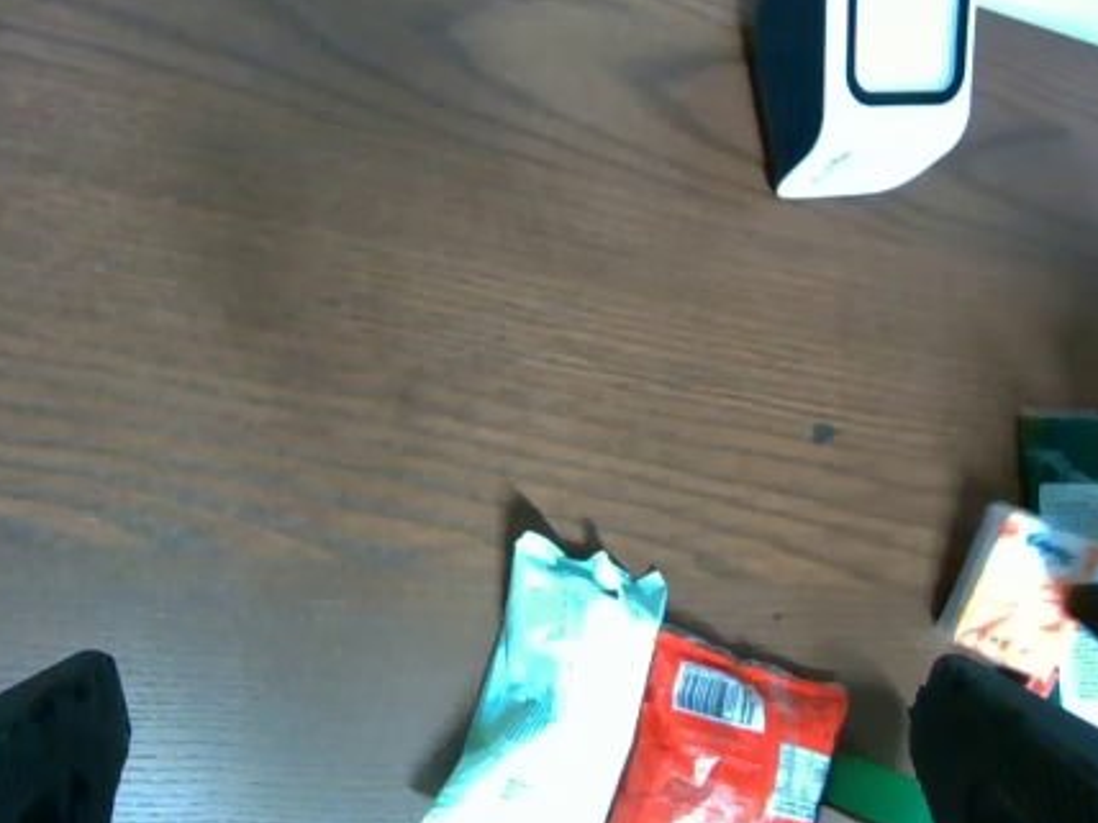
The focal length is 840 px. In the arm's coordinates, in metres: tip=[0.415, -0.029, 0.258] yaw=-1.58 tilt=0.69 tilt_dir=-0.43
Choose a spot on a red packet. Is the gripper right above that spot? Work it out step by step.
Red packet: pixel (742, 721)
Where the gripper would land: (297, 584)
Error right in the picture: about 0.190 m
Error up in the picture: about -0.058 m
Picture right, in the arm's axes = (cos(yaw), sin(yaw)) = (cos(-1.58), sin(-1.58)) = (-0.009, -1.000)
Picture up, in the arm's axes = (-sin(yaw), cos(yaw)) = (1.000, -0.009)
Move = error right * picture right + error up * picture up = 0.190 * (-0.009, -1.000) + (-0.058) * (1.000, -0.009) = (-0.060, -0.189) m
New position = tip + move = (0.415, -0.029) + (-0.060, -0.189) = (0.355, -0.218) m
Length of the move = sqrt((-0.060)^2 + (-0.189)^2) = 0.198 m
Lined up (within 0.02 m)? 0.198 >= 0.02, so no
